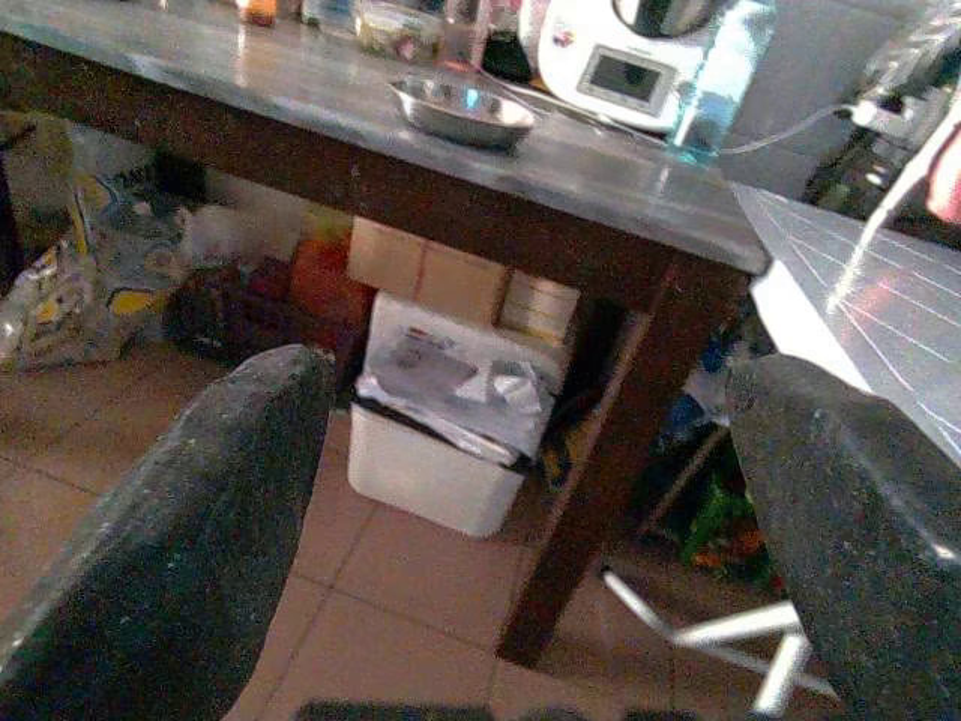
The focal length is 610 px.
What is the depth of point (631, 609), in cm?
103.3
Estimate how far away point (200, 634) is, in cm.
6.3
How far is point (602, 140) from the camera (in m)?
0.79
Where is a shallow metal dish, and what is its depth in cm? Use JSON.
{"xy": [445, 119], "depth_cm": 55.0}
